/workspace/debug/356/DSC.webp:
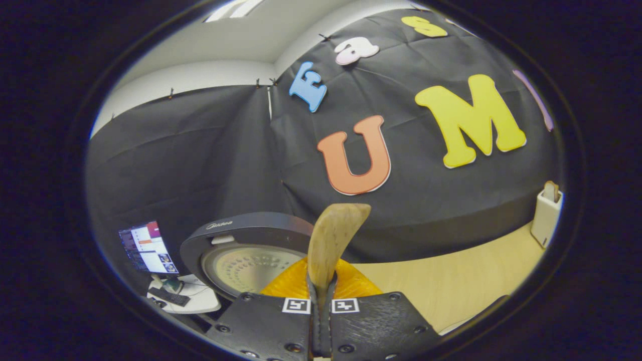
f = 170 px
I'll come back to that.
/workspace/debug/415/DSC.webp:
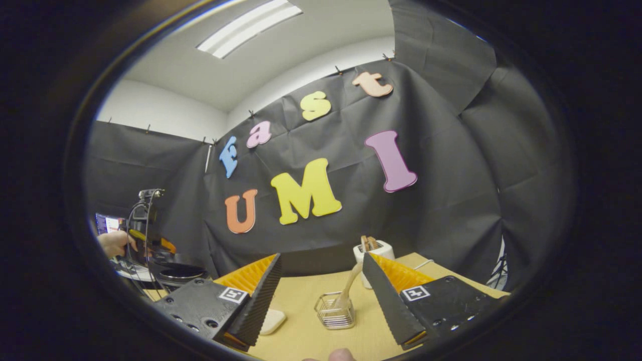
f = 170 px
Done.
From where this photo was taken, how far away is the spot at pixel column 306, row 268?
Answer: 779 mm
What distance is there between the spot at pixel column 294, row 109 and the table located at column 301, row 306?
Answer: 1244 mm
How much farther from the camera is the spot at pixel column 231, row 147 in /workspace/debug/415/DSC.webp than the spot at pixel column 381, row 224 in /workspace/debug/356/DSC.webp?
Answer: 552 mm
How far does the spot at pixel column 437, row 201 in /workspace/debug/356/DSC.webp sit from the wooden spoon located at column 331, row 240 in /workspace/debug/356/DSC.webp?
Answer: 539 mm
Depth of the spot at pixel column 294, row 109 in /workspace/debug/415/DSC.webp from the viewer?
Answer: 987 mm
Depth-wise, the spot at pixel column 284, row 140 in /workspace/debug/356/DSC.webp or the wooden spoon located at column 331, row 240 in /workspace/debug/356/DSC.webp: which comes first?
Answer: the wooden spoon located at column 331, row 240 in /workspace/debug/356/DSC.webp
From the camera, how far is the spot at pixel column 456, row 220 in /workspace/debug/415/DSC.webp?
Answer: 531 mm
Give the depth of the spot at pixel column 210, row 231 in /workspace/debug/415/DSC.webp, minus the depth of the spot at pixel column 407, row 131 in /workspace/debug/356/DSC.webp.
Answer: 577 mm
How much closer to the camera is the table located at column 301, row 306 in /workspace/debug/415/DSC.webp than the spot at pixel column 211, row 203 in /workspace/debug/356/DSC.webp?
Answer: 272 mm
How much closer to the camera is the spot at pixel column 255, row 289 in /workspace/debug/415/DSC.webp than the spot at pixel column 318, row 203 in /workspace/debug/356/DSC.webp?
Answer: 737 mm
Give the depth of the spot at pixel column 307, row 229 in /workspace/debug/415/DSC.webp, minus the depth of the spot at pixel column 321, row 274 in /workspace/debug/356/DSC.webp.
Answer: 711 mm
